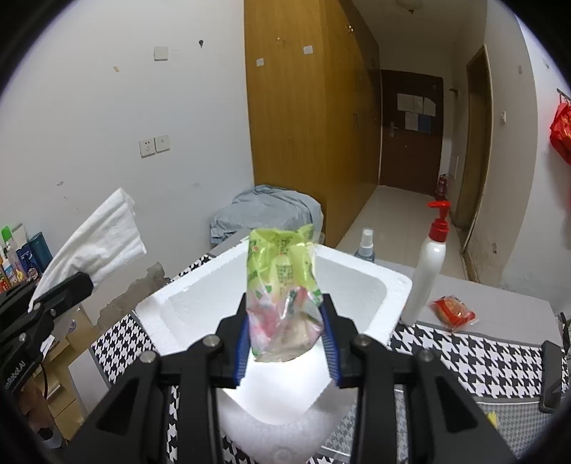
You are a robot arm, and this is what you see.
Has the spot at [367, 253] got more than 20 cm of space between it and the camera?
Yes
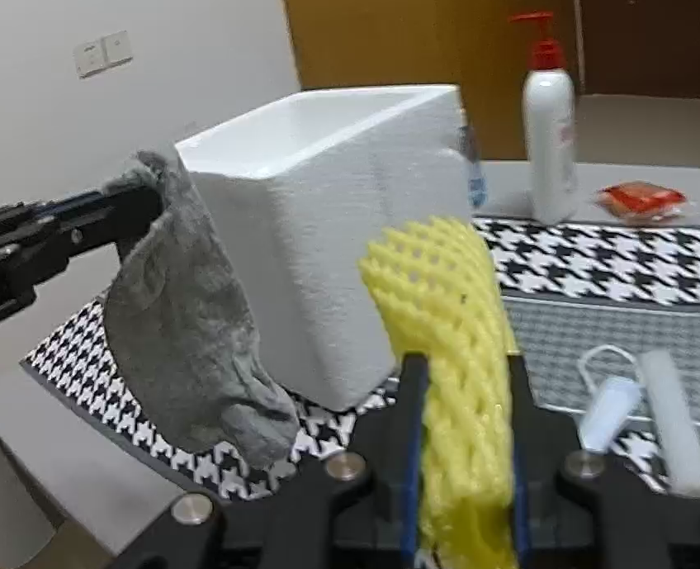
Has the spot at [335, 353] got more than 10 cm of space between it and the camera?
Yes
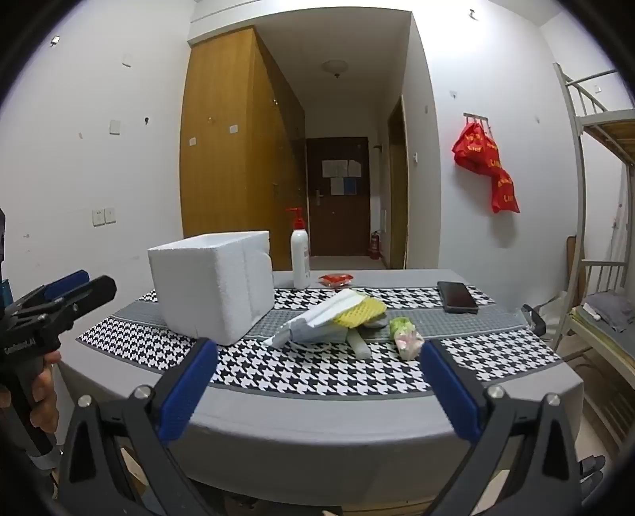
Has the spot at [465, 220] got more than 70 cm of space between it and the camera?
Yes
